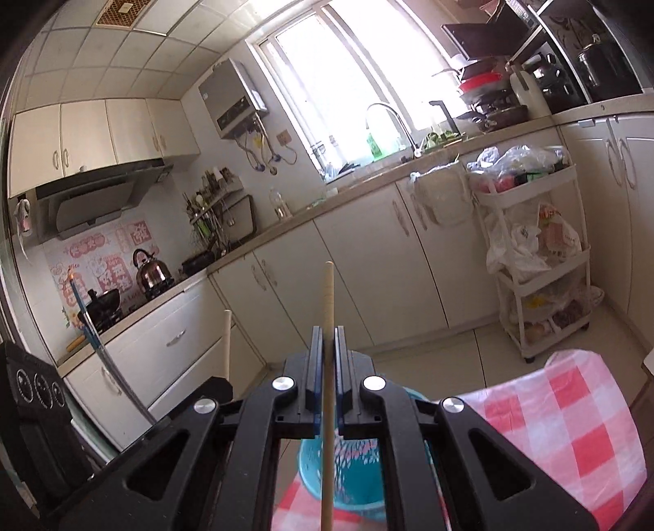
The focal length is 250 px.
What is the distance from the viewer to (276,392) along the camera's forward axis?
0.240 ft

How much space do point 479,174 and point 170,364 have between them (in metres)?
1.438

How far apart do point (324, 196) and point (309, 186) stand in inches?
4.82

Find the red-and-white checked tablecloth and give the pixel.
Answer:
(572, 429)

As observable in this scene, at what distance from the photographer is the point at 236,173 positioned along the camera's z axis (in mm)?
1632

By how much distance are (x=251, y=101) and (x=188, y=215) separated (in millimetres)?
1008

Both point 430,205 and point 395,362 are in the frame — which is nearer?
point 430,205

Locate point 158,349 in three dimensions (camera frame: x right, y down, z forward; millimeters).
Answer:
(-799, 356, 945)

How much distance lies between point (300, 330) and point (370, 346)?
373mm

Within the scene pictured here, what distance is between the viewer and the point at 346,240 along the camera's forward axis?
1024 millimetres

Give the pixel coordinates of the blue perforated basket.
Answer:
(360, 478)

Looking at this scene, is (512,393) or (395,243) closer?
(512,393)

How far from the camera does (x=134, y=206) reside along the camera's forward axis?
4.679 ft

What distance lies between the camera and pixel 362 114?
132.0 cm

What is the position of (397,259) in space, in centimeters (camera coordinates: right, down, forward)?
(27.6, -5.7, 98.5)

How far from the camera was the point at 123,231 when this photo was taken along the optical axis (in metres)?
1.333

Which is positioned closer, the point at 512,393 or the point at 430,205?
the point at 512,393

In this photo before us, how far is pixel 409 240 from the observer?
0.936 meters

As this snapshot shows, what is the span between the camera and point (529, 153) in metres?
0.452
